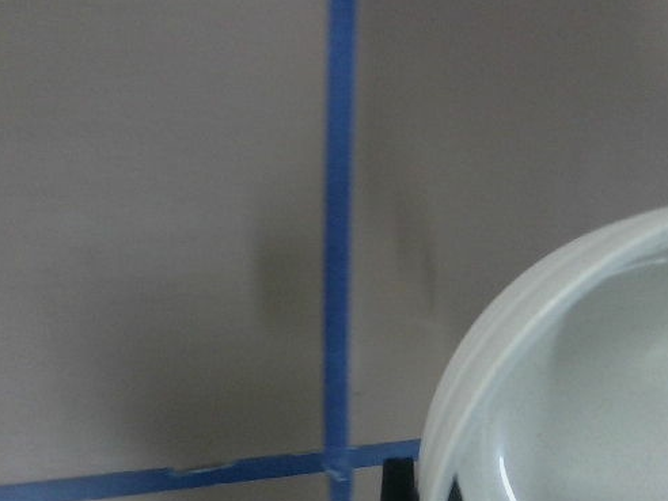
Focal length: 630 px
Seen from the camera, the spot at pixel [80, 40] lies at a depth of 21 centimetres.
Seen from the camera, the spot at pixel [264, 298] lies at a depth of 24 centimetres.
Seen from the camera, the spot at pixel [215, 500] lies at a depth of 25 centimetres.
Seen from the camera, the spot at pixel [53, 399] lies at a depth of 23 centimetres.
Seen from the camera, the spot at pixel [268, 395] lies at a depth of 24 centimetres.
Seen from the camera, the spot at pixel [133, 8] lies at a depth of 22 centimetres.
